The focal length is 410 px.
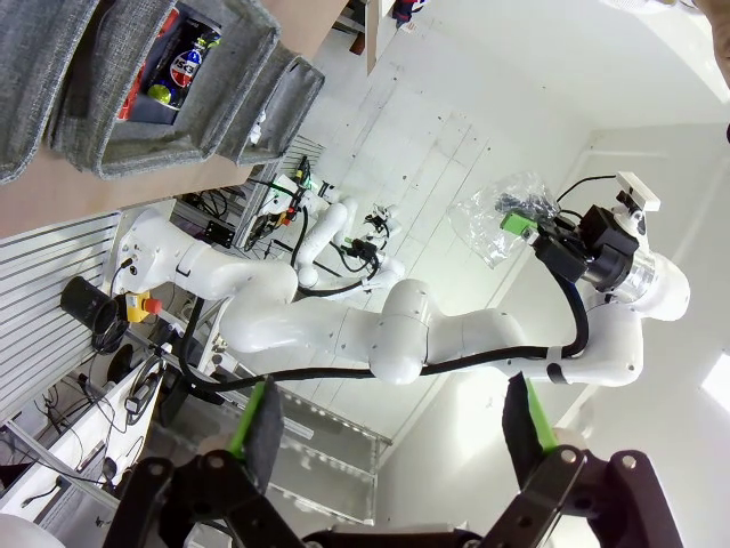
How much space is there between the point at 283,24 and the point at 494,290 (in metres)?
3.43

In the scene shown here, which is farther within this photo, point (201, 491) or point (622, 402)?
point (622, 402)

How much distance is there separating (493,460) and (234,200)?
2.35 metres

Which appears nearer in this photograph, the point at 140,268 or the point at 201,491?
the point at 201,491

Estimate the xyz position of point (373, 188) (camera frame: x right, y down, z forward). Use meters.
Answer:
(0.028, -0.804, 3.599)

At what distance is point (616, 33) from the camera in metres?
1.63

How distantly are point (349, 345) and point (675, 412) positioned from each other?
1.57 meters

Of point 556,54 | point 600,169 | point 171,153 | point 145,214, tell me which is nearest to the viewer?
point 171,153

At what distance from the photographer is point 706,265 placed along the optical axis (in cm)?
153.2

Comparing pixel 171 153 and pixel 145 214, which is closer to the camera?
pixel 171 153

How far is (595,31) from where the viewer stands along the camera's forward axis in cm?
174.2

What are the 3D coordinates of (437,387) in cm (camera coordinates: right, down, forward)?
(69.2, 110.8, 413.9)

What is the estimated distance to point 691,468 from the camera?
117.5 cm

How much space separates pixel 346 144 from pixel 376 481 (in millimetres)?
3338

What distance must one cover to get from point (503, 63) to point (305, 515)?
4.15 metres

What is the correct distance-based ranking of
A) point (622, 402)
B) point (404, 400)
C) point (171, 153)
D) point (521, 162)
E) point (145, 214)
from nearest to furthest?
point (171, 153) < point (145, 214) < point (622, 402) < point (521, 162) < point (404, 400)

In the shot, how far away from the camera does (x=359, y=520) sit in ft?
10.67

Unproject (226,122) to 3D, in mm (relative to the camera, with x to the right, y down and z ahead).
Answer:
(-205, -224, 537)

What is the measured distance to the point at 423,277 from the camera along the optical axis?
148.79 inches

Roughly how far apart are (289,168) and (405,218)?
1685 mm

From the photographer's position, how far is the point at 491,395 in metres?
3.02

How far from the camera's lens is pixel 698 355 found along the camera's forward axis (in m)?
1.40

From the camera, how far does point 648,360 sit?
1697 millimetres
